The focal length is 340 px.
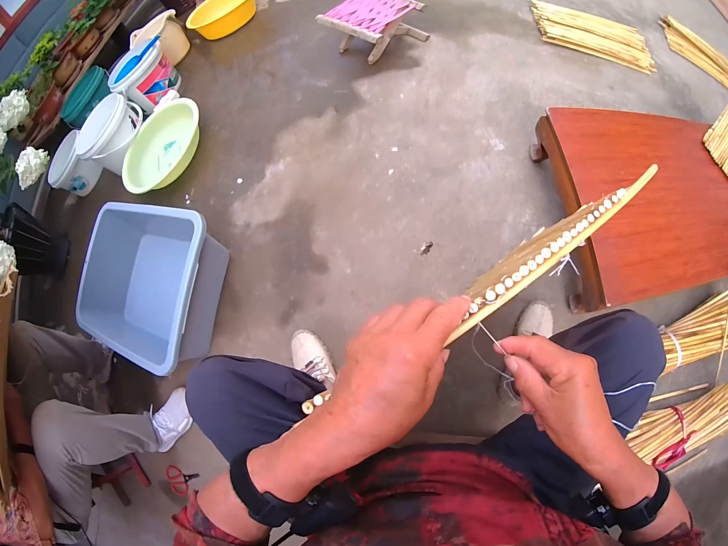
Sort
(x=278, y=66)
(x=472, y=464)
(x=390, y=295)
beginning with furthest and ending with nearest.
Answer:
(x=278, y=66) → (x=390, y=295) → (x=472, y=464)

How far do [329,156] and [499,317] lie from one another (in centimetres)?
61.8

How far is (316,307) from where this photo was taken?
2.680ft

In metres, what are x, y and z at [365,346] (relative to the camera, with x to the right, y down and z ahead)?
(0.001, 0.053, 0.240)

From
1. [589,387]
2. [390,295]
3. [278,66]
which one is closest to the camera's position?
[589,387]

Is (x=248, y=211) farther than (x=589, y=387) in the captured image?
Yes

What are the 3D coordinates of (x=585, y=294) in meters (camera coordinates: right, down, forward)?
(0.455, 0.041, 0.580)

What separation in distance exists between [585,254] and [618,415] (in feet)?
1.268

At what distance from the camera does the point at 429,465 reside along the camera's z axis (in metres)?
0.332

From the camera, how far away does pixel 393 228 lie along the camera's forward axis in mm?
816

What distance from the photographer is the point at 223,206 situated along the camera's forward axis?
936 millimetres

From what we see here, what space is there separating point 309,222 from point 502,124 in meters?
0.601

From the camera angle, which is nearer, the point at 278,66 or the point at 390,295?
the point at 390,295

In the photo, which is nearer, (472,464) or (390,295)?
(472,464)

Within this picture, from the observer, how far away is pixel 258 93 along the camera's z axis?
993 millimetres

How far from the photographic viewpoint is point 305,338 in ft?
2.459

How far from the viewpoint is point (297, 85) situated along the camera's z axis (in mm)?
959

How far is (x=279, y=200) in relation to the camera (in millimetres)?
890

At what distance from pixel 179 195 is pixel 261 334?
579 millimetres

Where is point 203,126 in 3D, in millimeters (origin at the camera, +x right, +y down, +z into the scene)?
(-603, -532, 1038)

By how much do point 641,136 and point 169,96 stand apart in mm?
1568

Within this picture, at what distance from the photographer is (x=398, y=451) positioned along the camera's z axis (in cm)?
36.2

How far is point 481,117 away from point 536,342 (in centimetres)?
80.4
